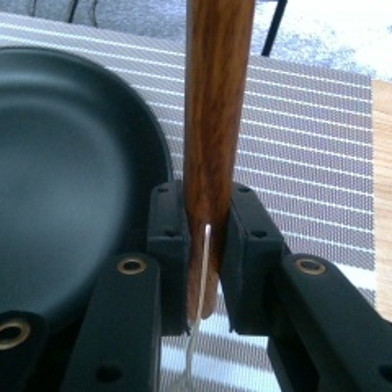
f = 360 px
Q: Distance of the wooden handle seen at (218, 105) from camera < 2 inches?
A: no
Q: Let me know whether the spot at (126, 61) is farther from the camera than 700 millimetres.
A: no
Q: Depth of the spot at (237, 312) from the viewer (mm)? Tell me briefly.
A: The z-distance from the camera to the spot at (237, 312) is 83 millimetres.
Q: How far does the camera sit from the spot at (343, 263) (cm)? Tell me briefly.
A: The distance between the lens and the spot at (343, 263) is 21.9 centimetres.
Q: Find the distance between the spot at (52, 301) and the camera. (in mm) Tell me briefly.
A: The spot at (52, 301) appears at a camera distance of 190 millimetres.
